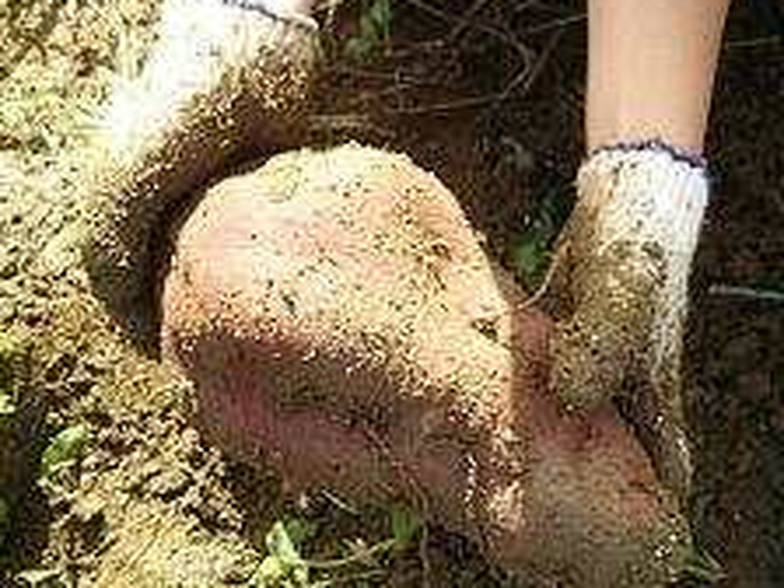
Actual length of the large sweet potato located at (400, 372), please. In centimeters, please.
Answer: 28.6 cm
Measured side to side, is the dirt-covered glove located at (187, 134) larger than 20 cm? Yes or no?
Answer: no
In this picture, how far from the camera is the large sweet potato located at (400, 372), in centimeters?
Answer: 95.0 cm
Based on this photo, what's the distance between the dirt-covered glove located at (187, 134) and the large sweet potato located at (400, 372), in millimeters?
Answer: 160 mm
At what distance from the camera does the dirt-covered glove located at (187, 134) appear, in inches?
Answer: 39.0 in
